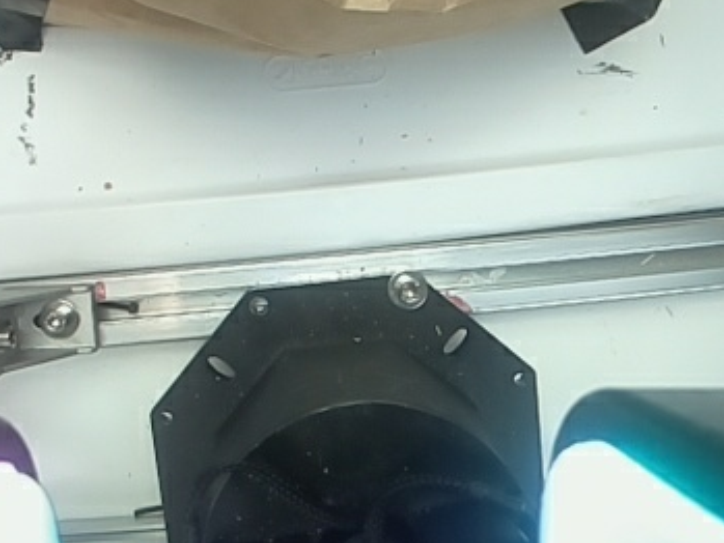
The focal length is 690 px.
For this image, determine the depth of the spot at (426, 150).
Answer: around 29.5 cm
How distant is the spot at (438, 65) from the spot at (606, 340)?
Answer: around 13.8 cm
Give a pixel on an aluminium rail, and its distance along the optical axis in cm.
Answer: (679, 260), 30.9 cm
